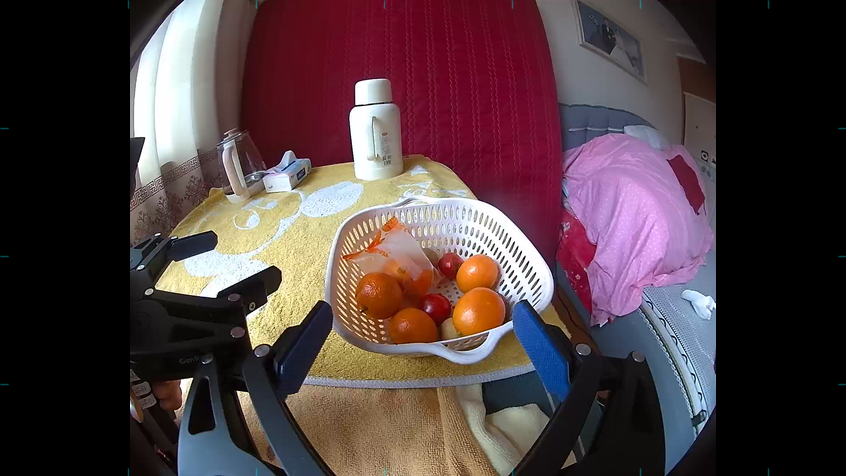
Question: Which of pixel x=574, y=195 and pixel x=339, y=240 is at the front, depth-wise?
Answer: Should be pixel x=339, y=240.

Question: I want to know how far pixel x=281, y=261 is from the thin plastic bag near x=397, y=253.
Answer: 19.6 cm

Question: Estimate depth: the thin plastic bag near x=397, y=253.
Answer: That's 20.0 cm.

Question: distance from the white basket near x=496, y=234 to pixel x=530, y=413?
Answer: The distance is about 17.5 cm.

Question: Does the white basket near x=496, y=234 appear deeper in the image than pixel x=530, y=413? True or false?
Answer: true

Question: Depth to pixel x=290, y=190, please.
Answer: It's 49.9 cm away.

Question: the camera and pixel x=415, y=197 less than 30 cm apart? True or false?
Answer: true

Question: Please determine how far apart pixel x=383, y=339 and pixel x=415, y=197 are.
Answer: Roughly 15.7 cm in a straight line.

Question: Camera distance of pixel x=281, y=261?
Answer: Somewhere near 27.8 cm.

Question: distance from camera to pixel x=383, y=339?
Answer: 16.2 cm, roughly.

